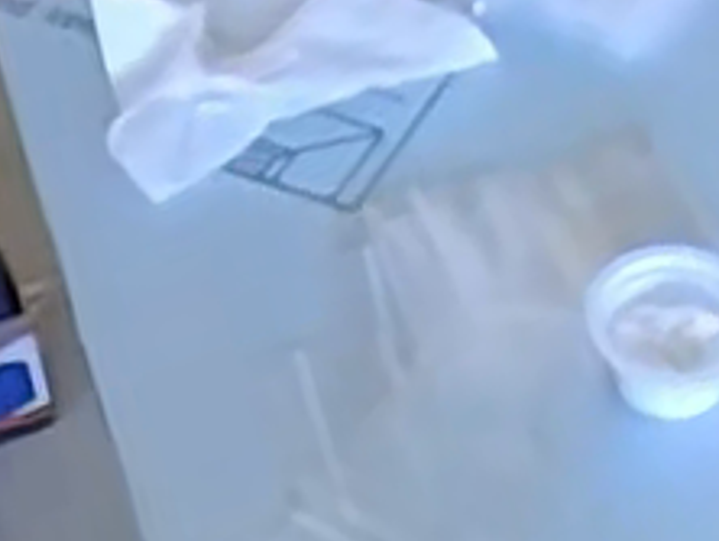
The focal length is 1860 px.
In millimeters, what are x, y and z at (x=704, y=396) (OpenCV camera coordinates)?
(104, 38, 556)

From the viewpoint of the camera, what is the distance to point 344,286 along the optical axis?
599 millimetres

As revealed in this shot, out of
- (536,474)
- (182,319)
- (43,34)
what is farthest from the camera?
(43,34)

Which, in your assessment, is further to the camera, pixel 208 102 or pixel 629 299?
pixel 208 102

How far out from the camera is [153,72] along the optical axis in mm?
649

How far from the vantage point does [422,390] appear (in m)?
0.564

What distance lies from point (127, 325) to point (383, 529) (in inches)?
4.78

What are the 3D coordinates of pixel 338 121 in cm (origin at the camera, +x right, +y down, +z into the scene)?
(-0.7, -5.2, 64.8)

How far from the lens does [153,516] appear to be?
0.570 m

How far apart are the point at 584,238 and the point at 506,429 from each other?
0.248 feet

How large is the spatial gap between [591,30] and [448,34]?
0.054 meters

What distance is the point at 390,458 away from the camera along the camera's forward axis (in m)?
0.555

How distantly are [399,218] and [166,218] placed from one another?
0.275 ft

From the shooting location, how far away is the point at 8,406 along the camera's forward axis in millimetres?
1141

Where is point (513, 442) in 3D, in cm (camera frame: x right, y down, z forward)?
(4.6, 5.1, 55.6)

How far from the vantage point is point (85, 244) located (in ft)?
2.082

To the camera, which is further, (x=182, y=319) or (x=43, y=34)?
(x=43, y=34)

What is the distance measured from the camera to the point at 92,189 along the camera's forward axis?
25.54 inches

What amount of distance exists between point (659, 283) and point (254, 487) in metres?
0.136

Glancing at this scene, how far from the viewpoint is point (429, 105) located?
0.661 m

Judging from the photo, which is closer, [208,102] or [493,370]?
[493,370]

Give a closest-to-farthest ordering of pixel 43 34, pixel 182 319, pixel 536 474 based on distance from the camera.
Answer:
1. pixel 536 474
2. pixel 182 319
3. pixel 43 34

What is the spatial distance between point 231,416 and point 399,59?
15.1cm
